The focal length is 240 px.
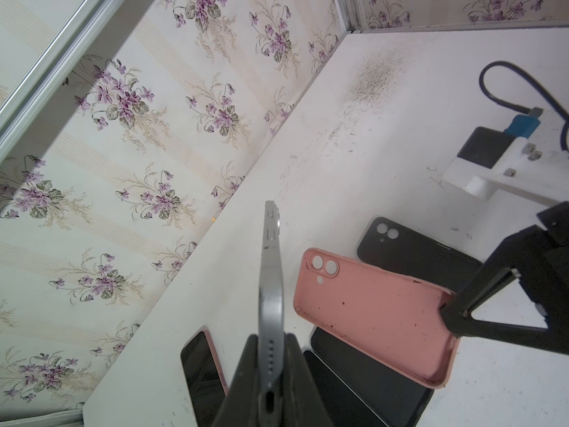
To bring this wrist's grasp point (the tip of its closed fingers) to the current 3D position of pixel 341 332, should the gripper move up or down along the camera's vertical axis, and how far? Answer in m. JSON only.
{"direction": "down", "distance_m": 0.063}

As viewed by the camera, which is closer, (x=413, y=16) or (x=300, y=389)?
(x=300, y=389)

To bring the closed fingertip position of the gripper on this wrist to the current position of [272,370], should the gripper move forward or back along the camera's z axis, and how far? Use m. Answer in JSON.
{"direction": "back", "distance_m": 0.025}

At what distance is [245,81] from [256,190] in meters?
0.24

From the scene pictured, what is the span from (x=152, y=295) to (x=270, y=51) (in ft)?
2.09

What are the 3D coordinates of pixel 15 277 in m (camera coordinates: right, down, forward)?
(-0.504, 0.111, 0.423)

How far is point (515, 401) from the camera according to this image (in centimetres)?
26.6

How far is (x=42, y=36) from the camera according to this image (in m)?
0.34

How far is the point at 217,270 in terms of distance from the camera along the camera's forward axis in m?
0.53

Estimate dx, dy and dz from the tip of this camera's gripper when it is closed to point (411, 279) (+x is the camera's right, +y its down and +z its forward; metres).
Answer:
(0.119, 0.006, 0.127)

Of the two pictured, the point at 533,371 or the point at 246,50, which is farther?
the point at 246,50

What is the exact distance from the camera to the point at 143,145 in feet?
1.57

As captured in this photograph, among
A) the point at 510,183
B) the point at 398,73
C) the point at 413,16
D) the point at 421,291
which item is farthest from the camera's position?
the point at 413,16

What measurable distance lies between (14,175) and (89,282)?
239 mm

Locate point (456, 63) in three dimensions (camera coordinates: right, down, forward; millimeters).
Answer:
(316, -260, 457)

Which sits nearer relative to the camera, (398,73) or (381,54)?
(398,73)

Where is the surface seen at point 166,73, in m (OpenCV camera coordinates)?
(-0.233, -0.259, 0.458)

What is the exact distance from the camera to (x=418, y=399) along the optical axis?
0.974ft

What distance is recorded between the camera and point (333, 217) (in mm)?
448

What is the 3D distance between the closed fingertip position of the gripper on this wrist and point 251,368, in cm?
2.3

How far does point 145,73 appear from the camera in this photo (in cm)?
43.7

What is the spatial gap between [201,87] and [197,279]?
40.2 cm

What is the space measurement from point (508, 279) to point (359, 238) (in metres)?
0.23

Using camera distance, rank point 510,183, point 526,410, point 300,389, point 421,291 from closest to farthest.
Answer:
point 300,389 < point 510,183 < point 421,291 < point 526,410

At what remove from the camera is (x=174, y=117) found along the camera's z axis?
1.629ft

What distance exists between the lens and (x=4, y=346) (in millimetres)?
450

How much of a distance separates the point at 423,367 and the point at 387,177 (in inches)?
11.50
